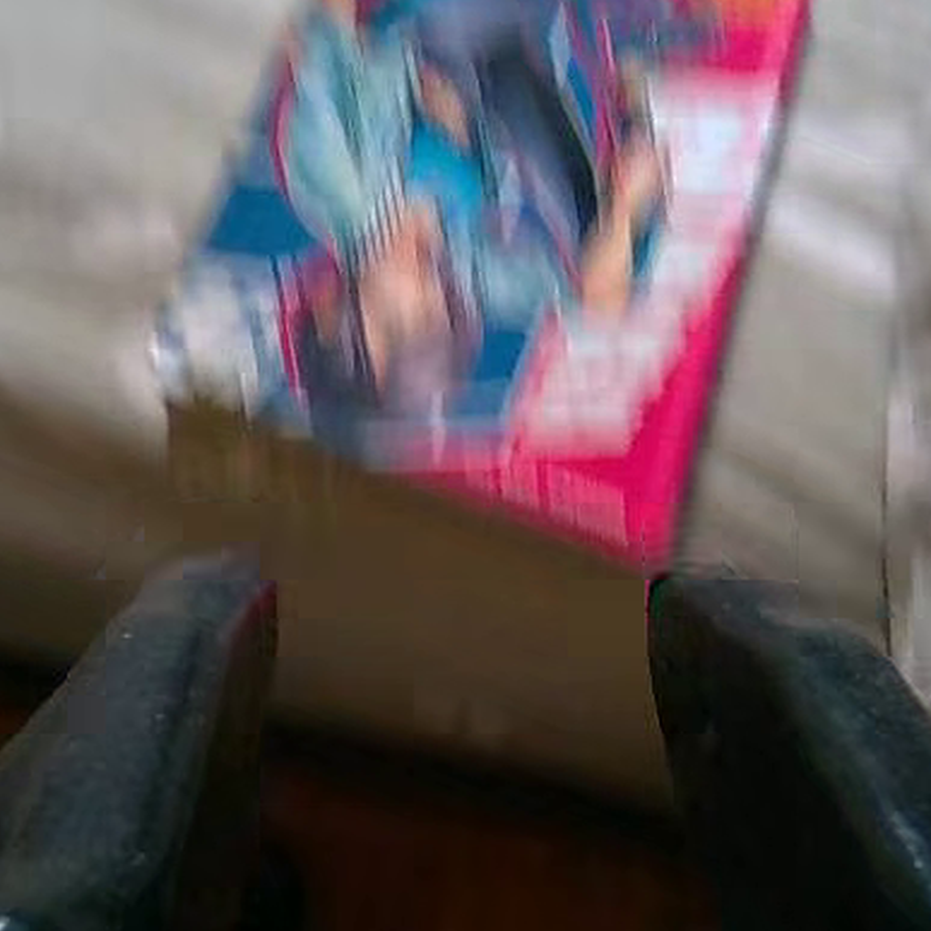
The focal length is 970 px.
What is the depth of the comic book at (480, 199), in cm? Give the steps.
Physical size ≈ 14.6 cm
Endpoints: (252, 136), (739, 271)
Size in the image = √((739 − 252)² + (271 − 136)²) = 505 px
Depth = focal length × physical size / size in the image = 970 × 14.6 / 505 = 28.0 cm
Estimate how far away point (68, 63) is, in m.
0.275
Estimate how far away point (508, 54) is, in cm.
29.0
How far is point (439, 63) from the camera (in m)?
0.286
